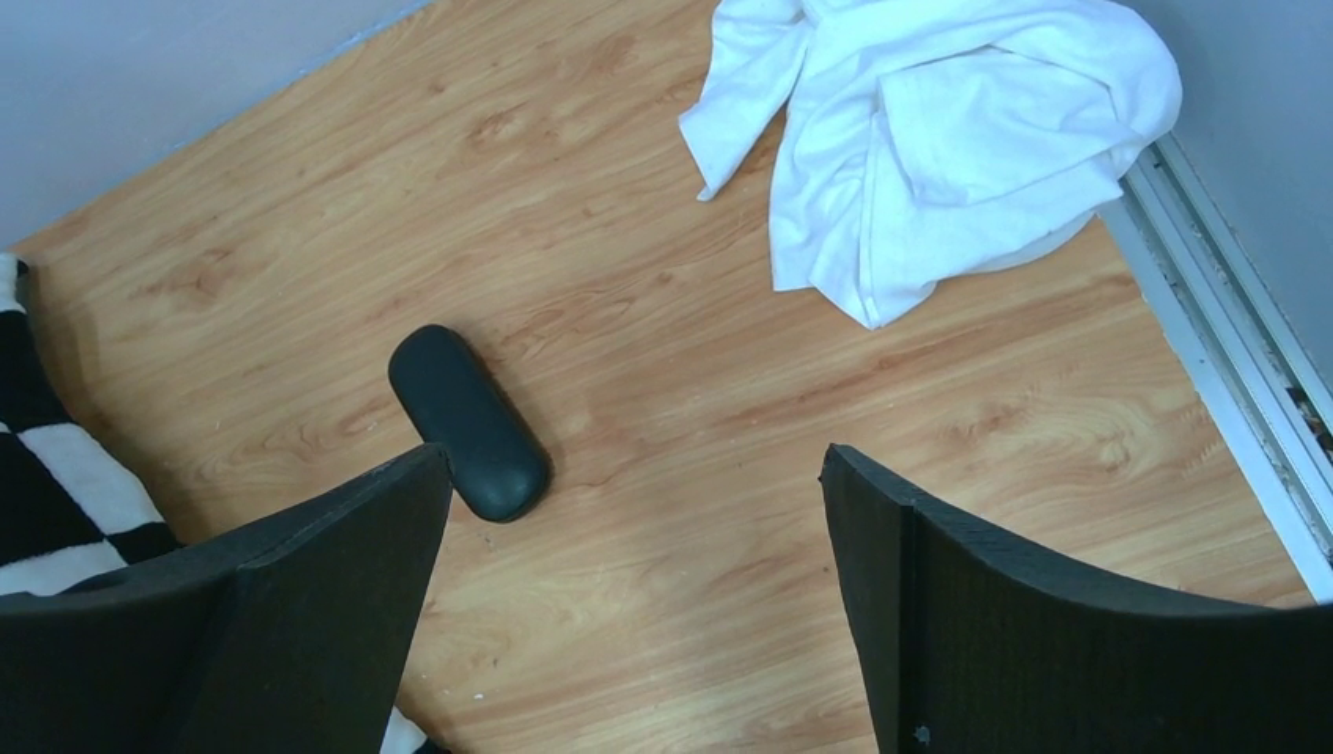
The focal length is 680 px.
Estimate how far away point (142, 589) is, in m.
0.07
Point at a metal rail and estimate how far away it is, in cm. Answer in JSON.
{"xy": [1242, 377], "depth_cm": 36.7}
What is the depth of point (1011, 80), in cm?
36.1
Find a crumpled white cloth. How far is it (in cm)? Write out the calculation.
Position in the image: (928, 134)
Opposite edges: (697, 164), (1132, 164)
Size in the image = 1132 − 697 = 435 px
Real size ≈ 24.9 cm
Distance from the camera = focal length × real size ÷ size in the image = 680 × 24.9 ÷ 435 = 38.9 cm
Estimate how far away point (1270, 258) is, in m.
0.38
